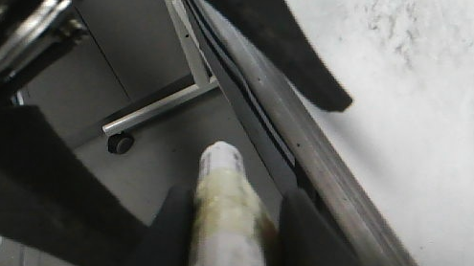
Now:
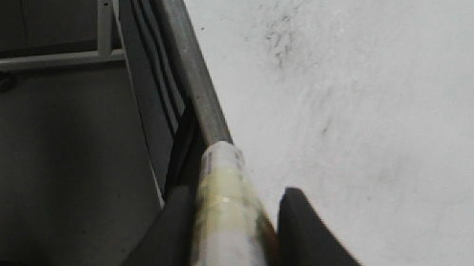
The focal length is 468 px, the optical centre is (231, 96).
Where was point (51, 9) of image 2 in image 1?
[138, 60]
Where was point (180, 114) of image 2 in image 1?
[291, 143]
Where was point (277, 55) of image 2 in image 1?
[397, 49]
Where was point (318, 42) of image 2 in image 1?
[463, 7]
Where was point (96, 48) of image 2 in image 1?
[193, 81]
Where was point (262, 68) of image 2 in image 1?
[381, 76]
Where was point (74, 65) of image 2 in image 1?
[179, 105]
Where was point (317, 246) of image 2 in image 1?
on the gripper
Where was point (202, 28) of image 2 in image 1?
hidden
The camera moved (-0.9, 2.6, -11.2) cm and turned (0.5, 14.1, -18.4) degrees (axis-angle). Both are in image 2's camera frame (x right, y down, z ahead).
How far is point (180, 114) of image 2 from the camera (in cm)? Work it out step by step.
In image 1: (291, 143)
Lens distortion: small
Corrected for the turn = (291, 143) rotated by (-0.5, -14.1, 18.4) degrees = (159, 145)
Disparity in y = 145 − 114 = 31 px
Pixels from centre = 145 − 96 = 49 px
Depth = (focal length × move down − pixels from centre × move ahead) ÷ disparity = (468 × 2.6 − 49 × (-11.2)) ÷ 31 = (1216.8 − (-548.8)) ÷ 31 = 1765.6 ÷ 31 = 57.0 cm
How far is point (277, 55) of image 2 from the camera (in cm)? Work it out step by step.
In image 1: (397, 49)
Lens distortion: small
Corrected for the turn = (397, 49) rotated by (-0.5, -14.1, 18.4) degrees = (282, 90)
Disparity in y = 90 − 55 = 35 px
Pixels from centre = 90 − 96 = -6 px
Depth = (focal length × move down − pixels from centre × move ahead) ÷ disparity = (468 × 2.6 − (-6) × (-11.2)) ÷ 35 = (1216.8 − 67.2) ÷ 35 = 1149.6 ÷ 35 = 32.8 cm
